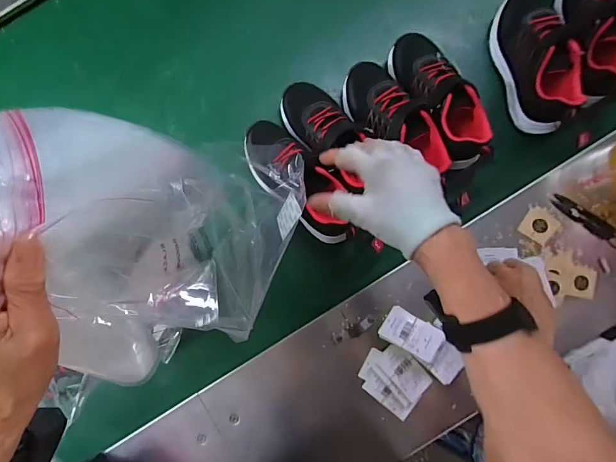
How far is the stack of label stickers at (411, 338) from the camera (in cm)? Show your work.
Edge pixels: (385, 318), (439, 350)
Real span ≈ 9.5 cm
Apparent span = √((439 - 385)² + (350 - 318)²) = 63 px
Focal length ≈ 370 px
Distance = focal length × real span / apparent span = 370 × 9.5 / 63 = 55.8 cm
